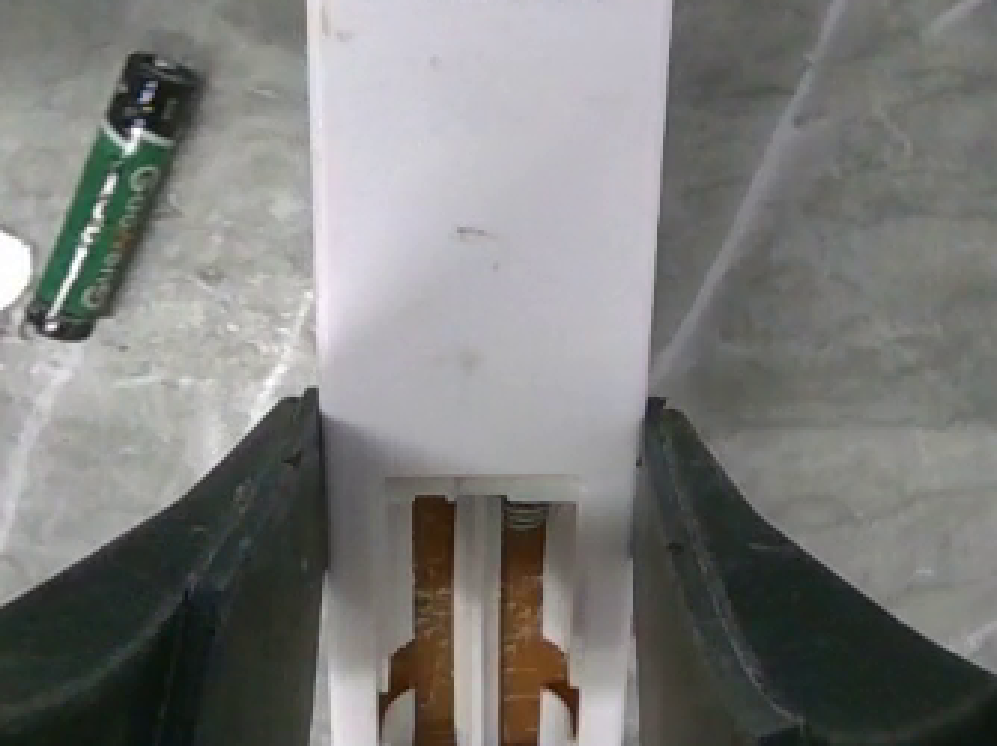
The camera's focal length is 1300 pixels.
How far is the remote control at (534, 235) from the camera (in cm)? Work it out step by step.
True span ≈ 3.4 cm
Edge pixels: (314, 235), (655, 235)
Apparent span = 655 − 314 = 341 px
Distance = focal length × true span / apparent span = 1300 × 3.4 / 341 = 13.0 cm
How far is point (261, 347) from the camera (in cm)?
19.2
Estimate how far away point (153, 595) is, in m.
0.089
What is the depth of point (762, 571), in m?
0.094
